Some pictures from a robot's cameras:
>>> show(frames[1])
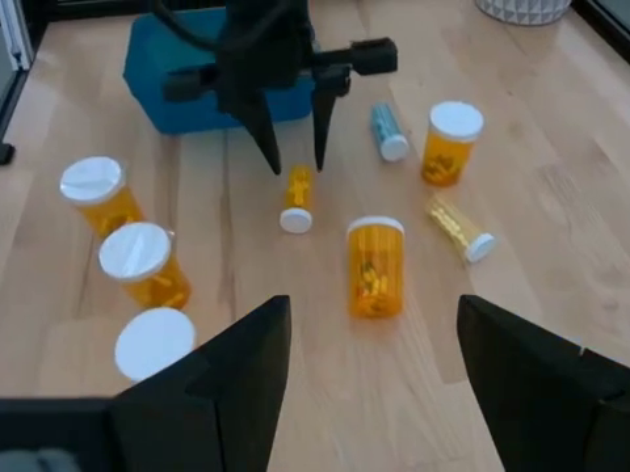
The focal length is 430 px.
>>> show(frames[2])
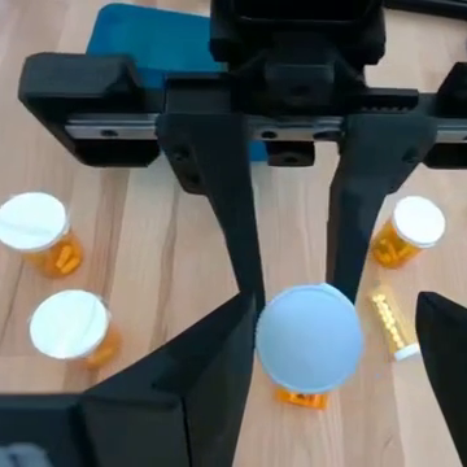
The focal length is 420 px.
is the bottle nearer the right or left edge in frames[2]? Left
